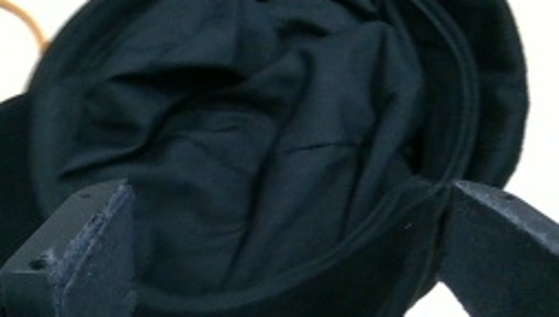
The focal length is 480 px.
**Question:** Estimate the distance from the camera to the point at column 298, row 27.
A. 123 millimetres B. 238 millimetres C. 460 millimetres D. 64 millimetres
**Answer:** B

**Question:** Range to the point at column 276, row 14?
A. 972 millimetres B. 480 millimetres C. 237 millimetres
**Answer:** C

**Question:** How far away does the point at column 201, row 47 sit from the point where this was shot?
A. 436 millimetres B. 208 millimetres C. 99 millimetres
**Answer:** B

